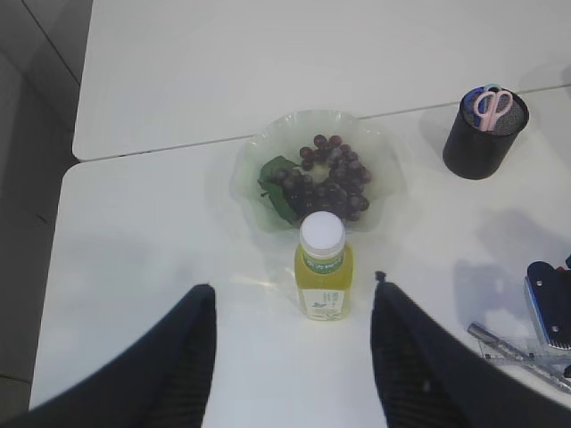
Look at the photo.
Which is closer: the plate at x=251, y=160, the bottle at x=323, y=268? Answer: The bottle
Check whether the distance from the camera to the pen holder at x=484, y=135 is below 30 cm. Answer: No
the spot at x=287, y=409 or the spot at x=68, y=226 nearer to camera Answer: The spot at x=287, y=409
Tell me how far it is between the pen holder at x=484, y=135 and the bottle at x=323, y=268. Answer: Around 28.8 cm
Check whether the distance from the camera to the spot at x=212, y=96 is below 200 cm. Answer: Yes
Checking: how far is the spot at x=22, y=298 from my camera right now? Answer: Around 105.8 cm
